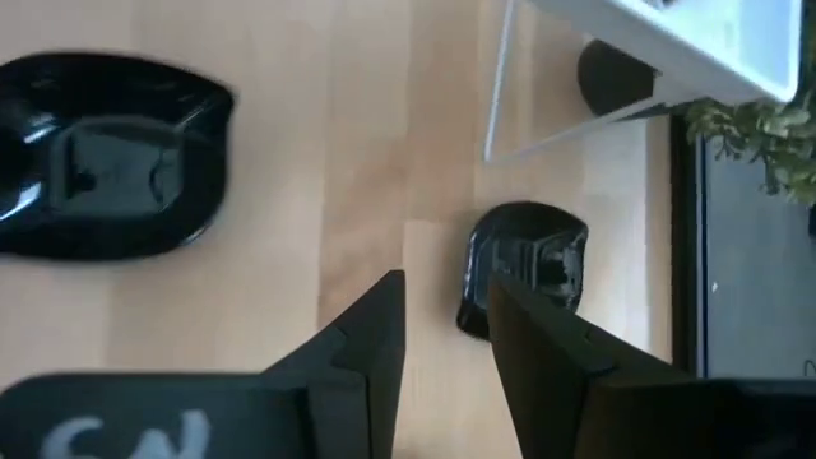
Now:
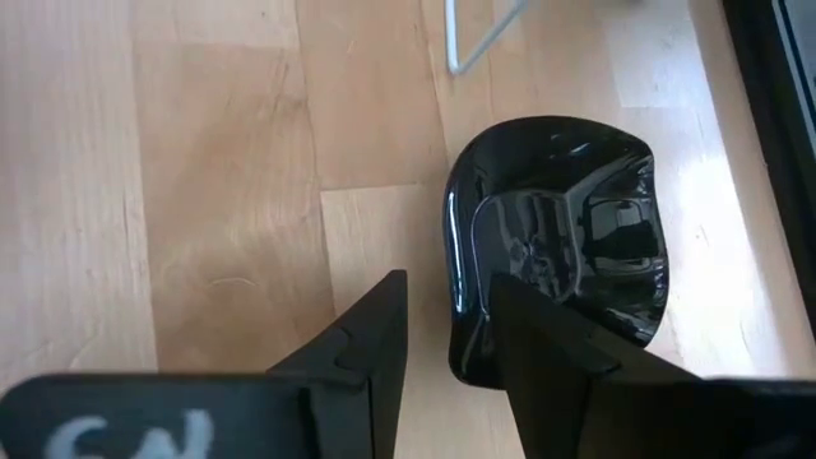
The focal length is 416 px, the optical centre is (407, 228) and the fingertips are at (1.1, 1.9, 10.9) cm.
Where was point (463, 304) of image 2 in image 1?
[467, 293]
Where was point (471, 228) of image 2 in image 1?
[478, 254]
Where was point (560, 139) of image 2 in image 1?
[541, 215]
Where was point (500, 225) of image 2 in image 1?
[493, 254]
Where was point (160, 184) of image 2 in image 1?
[331, 206]
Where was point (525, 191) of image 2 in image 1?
[513, 238]
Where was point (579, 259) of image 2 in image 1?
[534, 280]
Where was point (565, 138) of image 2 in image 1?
[544, 215]
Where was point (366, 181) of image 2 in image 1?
[428, 219]
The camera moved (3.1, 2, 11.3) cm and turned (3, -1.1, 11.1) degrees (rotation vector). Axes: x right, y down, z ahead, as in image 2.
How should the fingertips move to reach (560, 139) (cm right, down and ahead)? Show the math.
In image 1: (541, 215)
Lens distortion: small
Corrected for the turn = (541, 215) rotated by (-3, 1.1, -11.1) degrees = (547, 210)
Parallax in y = 210 − 139 = 71 px
Pixels from centre = 210 − 228 = -18 px
Depth = (focal length × move down − pixels from centre × move ahead) / parallax = (416 × 2 − (-18) × 11.3) / 71 = (832 − (-203.4)) / 71 = 1035.4 / 71 = 14.6 cm
Right of the camera = (x − centre x) × depth / focal length = (560 − 407) × 14.6 / 416 = 5.4 cm
Down from the camera = (y − centre y) × depth / focal length = (139 − 228) × 14.6 / 416 = -3.1 cm
From the fingertips = (right, down, depth) − fingertips = (5.4, -3.1, 14.6) − (1.1, 1.9, 10.9) = (4.3, -5.0, 3.7) cm
Is that point where the fingertips would close? no
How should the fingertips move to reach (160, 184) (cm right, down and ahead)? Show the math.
In image 1: (331, 206)
Lens distortion: small
Corrected for the turn = (331, 206) rotated by (-3, 1.1, -11.1) degrees = (339, 242)
Parallax in x = 339 − 160 = 179 px
Pixels from centre = 339 − 407 = -68 px
Depth = (focal length × move right − pixels from centre × move ahead) / parallax = (416 × 3.1 − (-68) × 11.3) / 179 = (1289.6 − (-768.4)) / 179 = 2058 / 179 = 11.5 cm
Right of the camera = (x − centre x) × depth / focal length = (160 − 407) × 11.5 / 416 = -6.8 cm
Down from the camera = (y − centre y) × depth / focal length = (184 − 228) × 11.5 / 416 = -1.2 cm
From the fingertips = (right, down, depth) − fingertips = (-6.8, -1.2, 11.5) − (1.1, 1.9, 10.9) = (-7.9, -3.1, 0.6) cm
Is that point where the fingertips would close? no
